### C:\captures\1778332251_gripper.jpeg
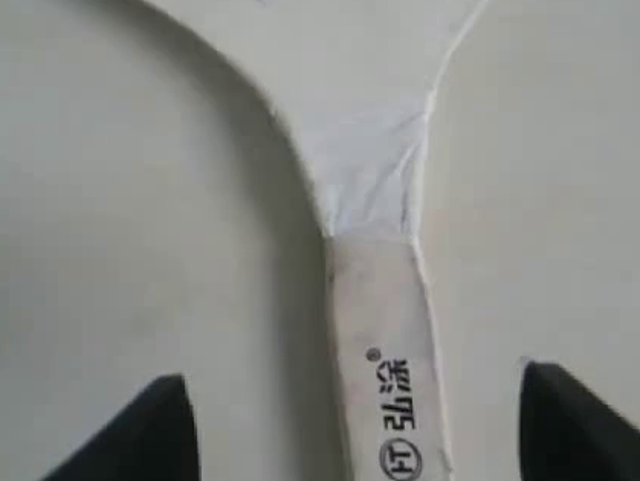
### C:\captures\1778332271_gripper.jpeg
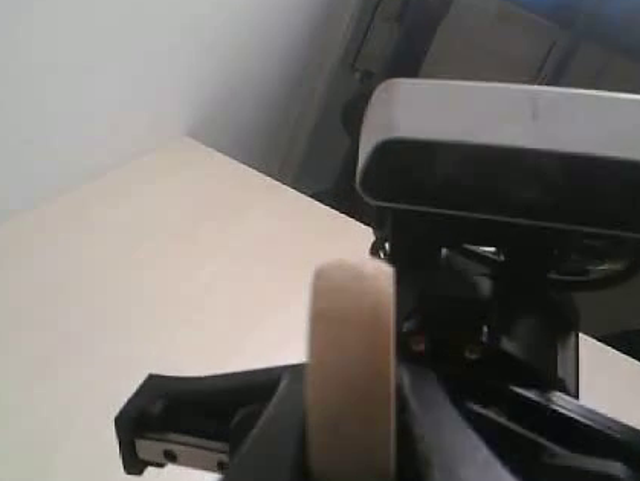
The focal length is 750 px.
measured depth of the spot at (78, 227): 27.9 in.
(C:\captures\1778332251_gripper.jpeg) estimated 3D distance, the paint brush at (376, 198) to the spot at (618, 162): 2.2 in.
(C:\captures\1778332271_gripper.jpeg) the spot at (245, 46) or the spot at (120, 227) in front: The spot at (120, 227).
